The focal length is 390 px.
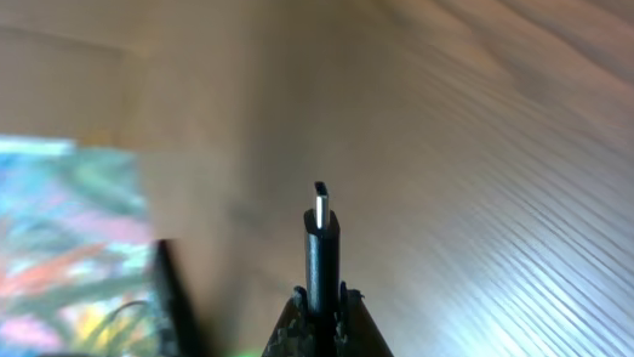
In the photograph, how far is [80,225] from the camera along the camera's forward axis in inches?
35.94

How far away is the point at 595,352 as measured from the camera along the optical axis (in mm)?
135

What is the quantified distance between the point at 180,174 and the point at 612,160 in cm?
47.7

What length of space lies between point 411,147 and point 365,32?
80 millimetres

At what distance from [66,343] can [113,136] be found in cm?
71.5

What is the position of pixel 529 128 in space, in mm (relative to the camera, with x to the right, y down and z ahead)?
(84, -20, 156)

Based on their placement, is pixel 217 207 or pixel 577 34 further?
pixel 217 207

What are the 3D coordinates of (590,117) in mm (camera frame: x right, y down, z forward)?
(97, -22, 139)

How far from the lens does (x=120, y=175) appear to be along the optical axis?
88.1 cm

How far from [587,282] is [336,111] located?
0.165 metres

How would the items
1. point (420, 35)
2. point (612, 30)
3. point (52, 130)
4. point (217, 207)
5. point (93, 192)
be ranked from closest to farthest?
point (612, 30) < point (420, 35) < point (217, 207) < point (52, 130) < point (93, 192)

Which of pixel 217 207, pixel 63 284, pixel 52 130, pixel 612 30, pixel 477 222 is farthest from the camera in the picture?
pixel 63 284

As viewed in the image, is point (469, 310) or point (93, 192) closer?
point (469, 310)

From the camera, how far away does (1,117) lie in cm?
70.4

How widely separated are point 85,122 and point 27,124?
9.7 cm

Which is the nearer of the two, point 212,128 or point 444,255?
point 444,255

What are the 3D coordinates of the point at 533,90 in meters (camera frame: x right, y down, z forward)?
(0.085, -0.035, 0.155)

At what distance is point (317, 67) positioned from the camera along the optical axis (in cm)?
27.3

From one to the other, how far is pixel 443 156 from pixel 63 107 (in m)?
0.788

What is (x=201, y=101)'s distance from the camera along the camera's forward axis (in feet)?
1.498

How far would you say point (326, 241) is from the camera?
0.081m

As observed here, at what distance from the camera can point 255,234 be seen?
34.0 cm

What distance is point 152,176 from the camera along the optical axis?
2.094ft
